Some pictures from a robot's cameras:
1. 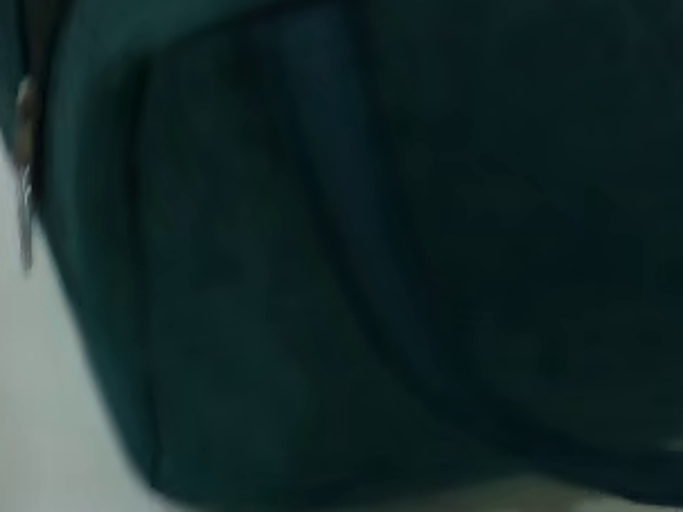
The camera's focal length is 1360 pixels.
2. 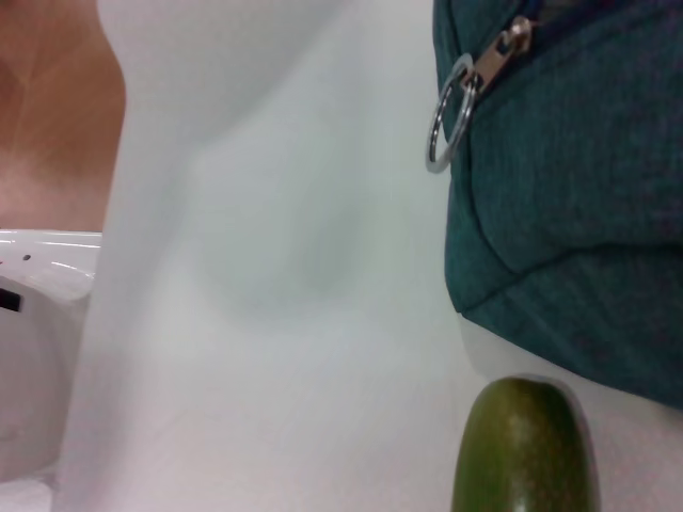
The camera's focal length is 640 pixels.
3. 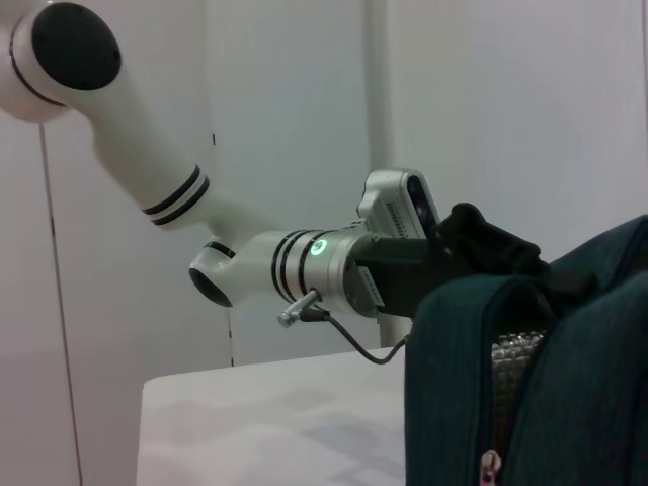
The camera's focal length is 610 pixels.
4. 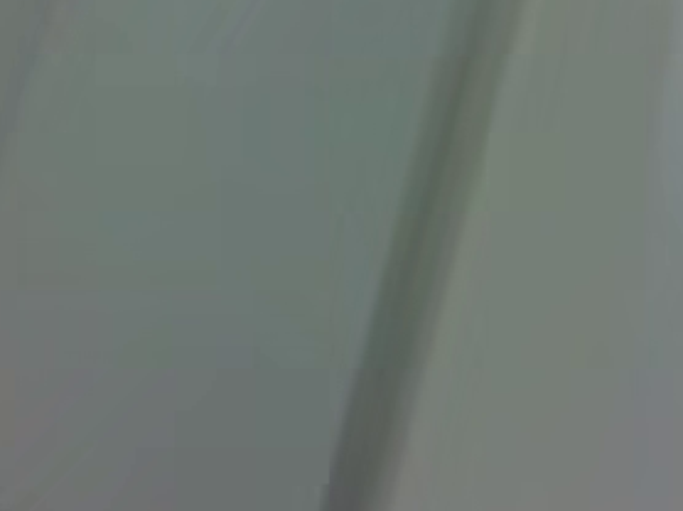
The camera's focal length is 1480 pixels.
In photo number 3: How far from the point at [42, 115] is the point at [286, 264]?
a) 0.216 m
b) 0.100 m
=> a)
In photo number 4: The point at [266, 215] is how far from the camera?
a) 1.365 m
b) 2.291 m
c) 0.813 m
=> a)
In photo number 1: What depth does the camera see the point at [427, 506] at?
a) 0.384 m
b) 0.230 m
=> a)
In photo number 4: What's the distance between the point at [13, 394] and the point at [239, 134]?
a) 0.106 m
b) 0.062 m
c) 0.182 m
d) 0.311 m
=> d)
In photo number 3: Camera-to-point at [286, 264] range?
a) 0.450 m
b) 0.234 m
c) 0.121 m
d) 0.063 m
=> a)
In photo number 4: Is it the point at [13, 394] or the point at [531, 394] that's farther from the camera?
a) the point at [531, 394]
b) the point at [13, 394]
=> b)
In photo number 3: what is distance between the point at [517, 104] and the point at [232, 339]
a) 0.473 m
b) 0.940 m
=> b)
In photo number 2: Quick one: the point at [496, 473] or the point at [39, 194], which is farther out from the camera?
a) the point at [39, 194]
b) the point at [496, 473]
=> a)
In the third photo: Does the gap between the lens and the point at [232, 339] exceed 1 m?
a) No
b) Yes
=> b)
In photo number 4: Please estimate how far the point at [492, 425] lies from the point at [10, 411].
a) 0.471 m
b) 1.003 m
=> a)
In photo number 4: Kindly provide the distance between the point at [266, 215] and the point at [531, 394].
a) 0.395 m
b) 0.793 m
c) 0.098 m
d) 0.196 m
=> a)
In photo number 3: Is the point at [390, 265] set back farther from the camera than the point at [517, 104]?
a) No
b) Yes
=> a)
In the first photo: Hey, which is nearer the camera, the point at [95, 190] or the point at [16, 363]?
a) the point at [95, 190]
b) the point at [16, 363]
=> a)
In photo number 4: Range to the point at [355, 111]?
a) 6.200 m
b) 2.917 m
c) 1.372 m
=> c)
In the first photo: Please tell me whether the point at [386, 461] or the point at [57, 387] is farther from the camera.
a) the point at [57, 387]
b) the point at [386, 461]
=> a)
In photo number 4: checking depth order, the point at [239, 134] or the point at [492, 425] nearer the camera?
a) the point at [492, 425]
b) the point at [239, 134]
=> a)
